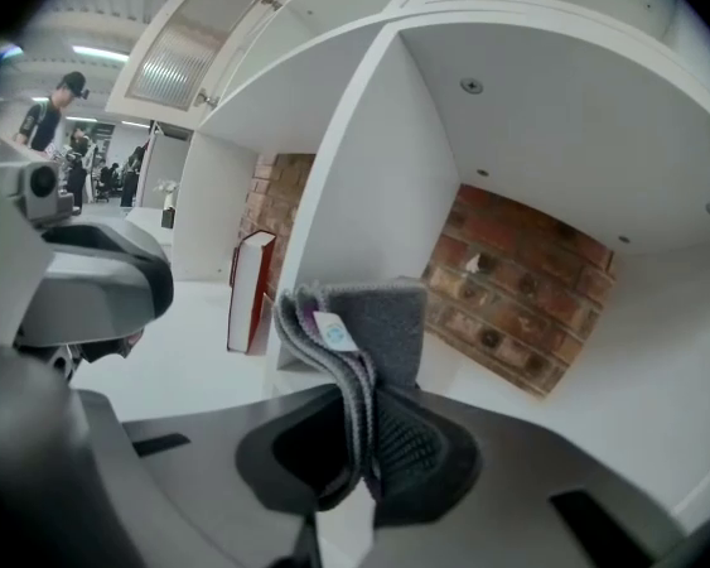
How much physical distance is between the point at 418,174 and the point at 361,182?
72 millimetres

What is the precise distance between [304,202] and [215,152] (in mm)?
701

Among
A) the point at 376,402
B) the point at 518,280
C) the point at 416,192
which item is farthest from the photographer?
the point at 518,280

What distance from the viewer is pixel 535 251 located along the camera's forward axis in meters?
0.241

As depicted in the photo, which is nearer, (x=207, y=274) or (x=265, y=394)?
(x=265, y=394)

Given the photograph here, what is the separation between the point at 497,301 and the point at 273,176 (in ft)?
2.669

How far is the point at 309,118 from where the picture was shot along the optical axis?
0.242 m

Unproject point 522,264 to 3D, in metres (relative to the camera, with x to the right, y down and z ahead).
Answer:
(0.284, -0.034, 0.256)

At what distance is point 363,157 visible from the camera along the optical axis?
94 mm

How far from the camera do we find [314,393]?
87 mm

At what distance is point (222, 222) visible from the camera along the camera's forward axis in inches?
24.34

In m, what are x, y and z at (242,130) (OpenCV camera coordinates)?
(-0.284, -0.381, 0.364)

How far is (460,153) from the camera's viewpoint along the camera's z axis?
0.543ft

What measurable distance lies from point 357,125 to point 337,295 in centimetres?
9.1

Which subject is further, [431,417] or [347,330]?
[347,330]

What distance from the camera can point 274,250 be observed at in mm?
657

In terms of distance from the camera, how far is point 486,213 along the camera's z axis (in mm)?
285
